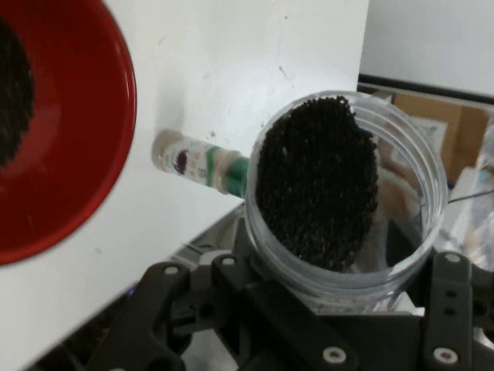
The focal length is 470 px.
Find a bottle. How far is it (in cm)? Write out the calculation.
Location: (197, 163)
Endpoints: (195, 181), (208, 143)
Size in the image = √((208 - 195)² + (181 - 143)²) = 40 px
Physical size ≈ 3.4 cm
Distance from the camera = focal length × physical size / size in the image = 470 × 3.4 / 40 = 40.0 cm
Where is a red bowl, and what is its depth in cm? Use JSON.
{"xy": [85, 139], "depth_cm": 30.0}
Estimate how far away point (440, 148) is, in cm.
124.5
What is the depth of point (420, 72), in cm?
100.6
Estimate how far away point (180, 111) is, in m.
0.428
